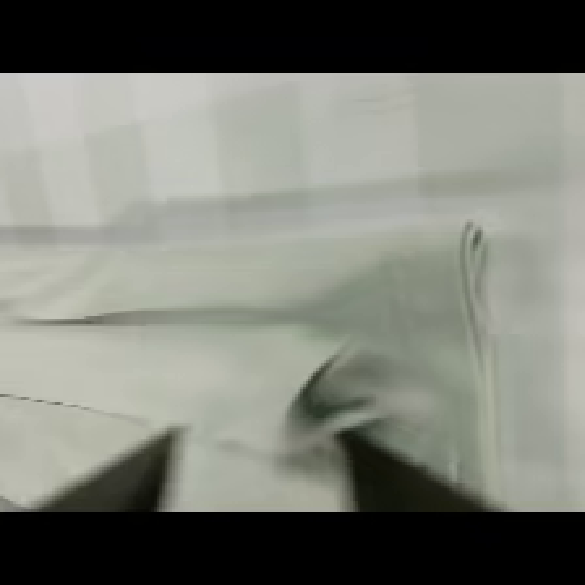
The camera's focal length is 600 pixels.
Q1. which one closer to camera, the surface at (150, 479) or the surface at (322, 244)?
1) the surface at (150, 479)
2) the surface at (322, 244)
A1. 1

Q2. how far is it the surface at (322, 244) to the surface at (434, 304)
1) 0.029 m
2) 0.019 m
3) 0.044 m
A2. 3

Q3. What distance is the surface at (129, 257) from the camera at?
1) 0.402 m
2) 0.831 m
3) 0.280 m
4) 0.578 m
A3. 3

Q4. Give me the range from the camera to the surface at (434, 304).
1) 0.187 m
2) 0.393 m
3) 0.271 m
A4. 1

Q5. In three-dimensional space, how far apart are the surface at (150, 479) and the surface at (165, 484)?
A5. 0.020 m

Q6. Looking at this photo, what's the depth of the surface at (165, 484)?
1) 0.171 m
2) 0.245 m
A6. 1

Q7. What's the camera depth reading for the surface at (322, 118)?
1) 0.111 m
2) 0.034 m
3) 0.200 m
4) 0.061 m
A7. 3

Q8. Give the depth of the surface at (570, 228) relative to the camera.
1) 0.162 m
2) 0.309 m
A8. 1

